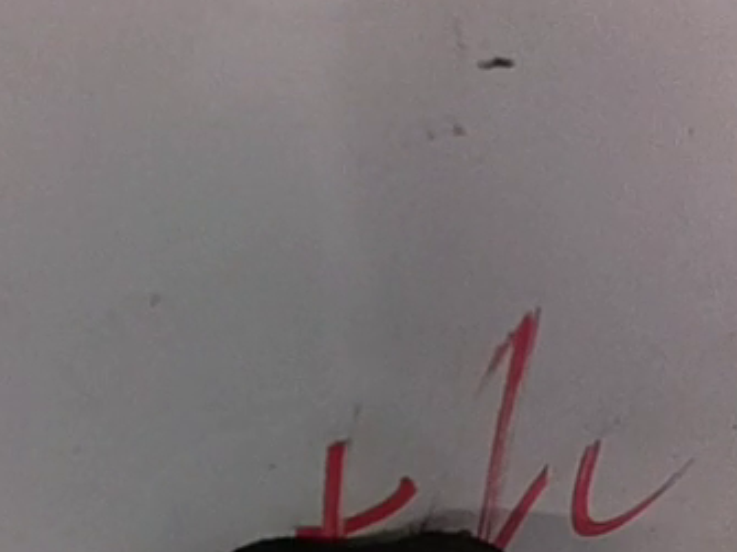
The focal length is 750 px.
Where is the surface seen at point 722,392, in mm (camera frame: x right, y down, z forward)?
(50, 15, 96)

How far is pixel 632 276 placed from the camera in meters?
0.080

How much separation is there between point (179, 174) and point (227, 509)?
3.8 centimetres

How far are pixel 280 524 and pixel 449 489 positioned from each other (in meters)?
0.021

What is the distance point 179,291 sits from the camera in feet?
0.209

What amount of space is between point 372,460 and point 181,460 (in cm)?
2.1

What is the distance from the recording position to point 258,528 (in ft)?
0.261

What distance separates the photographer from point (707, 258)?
0.273 feet

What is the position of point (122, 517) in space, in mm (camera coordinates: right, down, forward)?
(-26, 25, 73)

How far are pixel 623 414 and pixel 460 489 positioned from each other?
2.3 cm

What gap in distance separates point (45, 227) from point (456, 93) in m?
0.036

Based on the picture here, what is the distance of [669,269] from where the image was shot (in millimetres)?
82

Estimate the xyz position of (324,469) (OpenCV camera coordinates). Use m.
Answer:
(-0.005, 0.021, 0.078)

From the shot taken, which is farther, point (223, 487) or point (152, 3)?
point (223, 487)

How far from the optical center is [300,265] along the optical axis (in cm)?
6.6

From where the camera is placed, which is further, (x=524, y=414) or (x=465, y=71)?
(x=524, y=414)

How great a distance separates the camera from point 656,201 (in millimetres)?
77

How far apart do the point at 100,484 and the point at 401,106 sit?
4.7cm

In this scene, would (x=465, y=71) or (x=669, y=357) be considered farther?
(x=669, y=357)

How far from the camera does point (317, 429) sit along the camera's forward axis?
7.5cm

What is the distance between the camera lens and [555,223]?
0.242 ft
